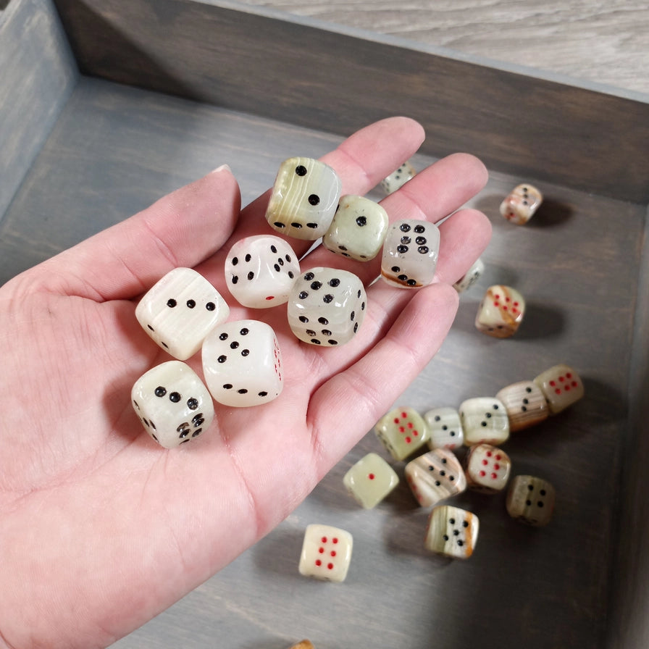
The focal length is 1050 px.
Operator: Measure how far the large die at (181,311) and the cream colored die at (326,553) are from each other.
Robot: ~9.4 centimeters
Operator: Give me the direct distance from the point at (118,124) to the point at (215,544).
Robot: ~21.3 centimeters
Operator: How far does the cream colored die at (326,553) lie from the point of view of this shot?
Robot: ~34.3 centimeters
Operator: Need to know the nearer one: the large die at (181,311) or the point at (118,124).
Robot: the large die at (181,311)
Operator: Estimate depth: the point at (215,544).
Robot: ~29.7 centimeters
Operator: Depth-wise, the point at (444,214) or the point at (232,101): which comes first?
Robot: the point at (444,214)
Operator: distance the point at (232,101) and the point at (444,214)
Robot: ~12.1 centimeters
